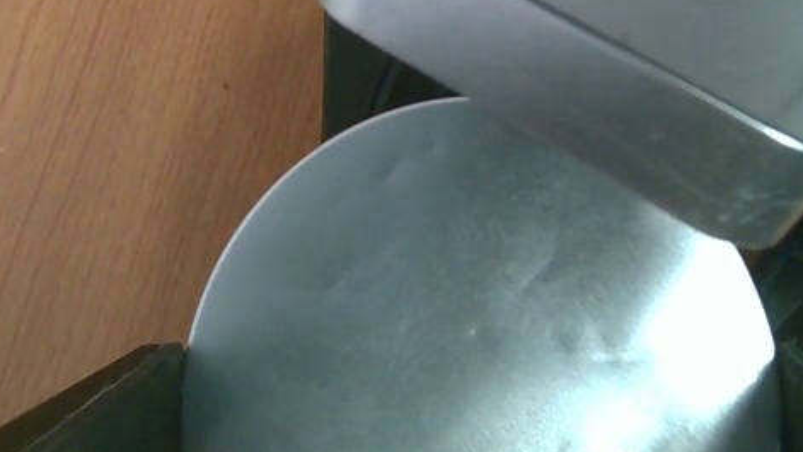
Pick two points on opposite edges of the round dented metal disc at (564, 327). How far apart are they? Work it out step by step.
True size ≈ 7.4 cm
Endpoints: (195, 327), (768, 327)
Size in pixels = 768 - 195 = 573 px
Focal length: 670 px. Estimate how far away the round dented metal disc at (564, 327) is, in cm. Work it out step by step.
Distance from the camera = focal length · true size / size in pixels = 670 · 7.4 / 573 = 8.7 cm
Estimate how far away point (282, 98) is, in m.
0.17
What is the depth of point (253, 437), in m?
0.08
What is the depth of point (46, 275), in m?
0.17
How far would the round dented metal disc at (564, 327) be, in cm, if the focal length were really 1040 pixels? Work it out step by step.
Distance from the camera = focal length · true size / size in pixels = 1040 · 7.4 / 573 = 13.4 cm
